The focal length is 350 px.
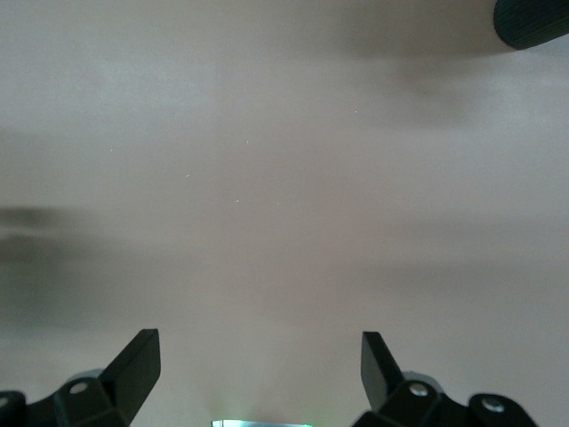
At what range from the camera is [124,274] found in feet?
1.98

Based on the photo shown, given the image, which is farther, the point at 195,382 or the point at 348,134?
the point at 195,382

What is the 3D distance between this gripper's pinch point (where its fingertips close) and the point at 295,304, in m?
0.45

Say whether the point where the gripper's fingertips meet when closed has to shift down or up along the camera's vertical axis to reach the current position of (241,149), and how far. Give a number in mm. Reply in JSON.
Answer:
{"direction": "up", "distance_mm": 164}

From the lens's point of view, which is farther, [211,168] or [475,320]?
[475,320]

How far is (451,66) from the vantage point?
505 mm

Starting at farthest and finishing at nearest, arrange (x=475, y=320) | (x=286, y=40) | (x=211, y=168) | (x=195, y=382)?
(x=195, y=382) → (x=475, y=320) → (x=211, y=168) → (x=286, y=40)

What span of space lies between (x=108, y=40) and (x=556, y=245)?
782 millimetres

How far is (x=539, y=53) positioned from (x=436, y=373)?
1.788 ft

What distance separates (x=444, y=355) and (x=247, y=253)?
39.7 cm

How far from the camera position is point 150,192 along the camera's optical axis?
0.57m

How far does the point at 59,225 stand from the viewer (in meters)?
0.59

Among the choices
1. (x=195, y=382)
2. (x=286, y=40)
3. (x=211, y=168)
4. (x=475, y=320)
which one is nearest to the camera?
(x=286, y=40)

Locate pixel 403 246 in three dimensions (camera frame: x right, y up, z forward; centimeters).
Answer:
(19.3, -5.3, 57.1)

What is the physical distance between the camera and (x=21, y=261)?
608mm

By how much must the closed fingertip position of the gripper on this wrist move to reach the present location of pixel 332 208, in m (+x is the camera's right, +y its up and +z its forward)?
(0.084, 0.070, 0.397)

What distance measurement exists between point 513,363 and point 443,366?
124 mm

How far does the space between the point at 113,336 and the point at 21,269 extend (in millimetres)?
201

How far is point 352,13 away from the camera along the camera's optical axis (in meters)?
0.49

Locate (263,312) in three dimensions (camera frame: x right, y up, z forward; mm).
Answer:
(-41, -173, 609)

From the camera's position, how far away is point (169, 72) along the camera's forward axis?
0.52m

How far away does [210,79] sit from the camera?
0.52 m

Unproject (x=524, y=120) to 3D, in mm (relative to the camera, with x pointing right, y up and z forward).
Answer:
(362, 143, 517)

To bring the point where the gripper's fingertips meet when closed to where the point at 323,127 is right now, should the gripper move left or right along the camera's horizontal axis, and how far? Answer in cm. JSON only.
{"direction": "right", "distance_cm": 6.7}

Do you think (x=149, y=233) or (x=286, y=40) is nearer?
(x=286, y=40)

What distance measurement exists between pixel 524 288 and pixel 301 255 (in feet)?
1.25

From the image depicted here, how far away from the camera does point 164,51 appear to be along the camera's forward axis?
0.52 meters
